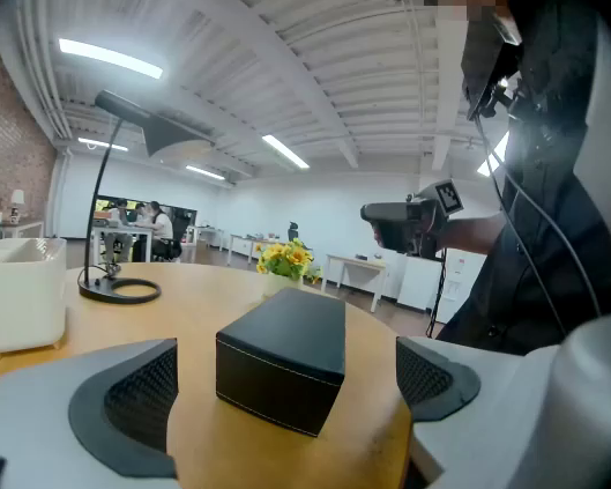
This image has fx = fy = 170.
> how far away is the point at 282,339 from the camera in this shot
15 centimeters
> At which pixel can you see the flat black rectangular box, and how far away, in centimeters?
281,358, 13 centimeters
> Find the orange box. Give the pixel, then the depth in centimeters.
No orange box in view, so I can't say.
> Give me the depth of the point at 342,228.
368 centimeters
